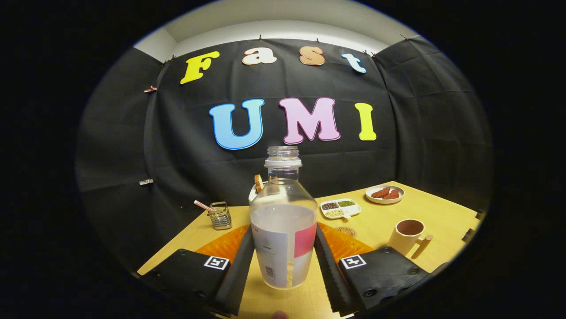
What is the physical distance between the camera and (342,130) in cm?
85.9

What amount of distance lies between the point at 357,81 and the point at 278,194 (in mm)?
1237

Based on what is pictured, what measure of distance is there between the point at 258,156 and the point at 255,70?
0.65 meters

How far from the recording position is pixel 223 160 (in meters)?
0.72

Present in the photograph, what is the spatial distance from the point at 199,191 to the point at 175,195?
0.18 m

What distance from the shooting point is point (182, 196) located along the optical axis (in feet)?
2.22

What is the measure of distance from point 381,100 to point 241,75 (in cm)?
111.6

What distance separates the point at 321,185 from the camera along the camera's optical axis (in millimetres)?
849

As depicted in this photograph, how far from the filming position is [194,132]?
675 mm

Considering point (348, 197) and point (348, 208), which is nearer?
point (348, 208)

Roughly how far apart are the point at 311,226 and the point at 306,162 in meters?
0.72

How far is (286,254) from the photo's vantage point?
0.10m

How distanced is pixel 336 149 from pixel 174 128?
3.317ft

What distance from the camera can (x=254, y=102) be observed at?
73.7 cm

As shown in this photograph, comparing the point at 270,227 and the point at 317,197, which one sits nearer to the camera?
the point at 270,227

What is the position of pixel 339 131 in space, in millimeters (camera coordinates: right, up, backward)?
(334, 243, -856)

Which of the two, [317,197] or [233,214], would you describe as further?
[317,197]

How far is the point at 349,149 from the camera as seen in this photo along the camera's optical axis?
2.888ft

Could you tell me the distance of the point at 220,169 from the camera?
0.72 meters

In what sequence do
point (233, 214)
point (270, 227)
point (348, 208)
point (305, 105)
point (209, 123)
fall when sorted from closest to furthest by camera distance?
point (270, 227), point (348, 208), point (233, 214), point (209, 123), point (305, 105)

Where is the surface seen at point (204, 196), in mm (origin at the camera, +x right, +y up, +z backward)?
(-470, -207, -718)

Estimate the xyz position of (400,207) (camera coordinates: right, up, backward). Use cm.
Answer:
(47.9, -20.4, -44.9)

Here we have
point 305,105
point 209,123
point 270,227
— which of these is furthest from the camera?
point 305,105
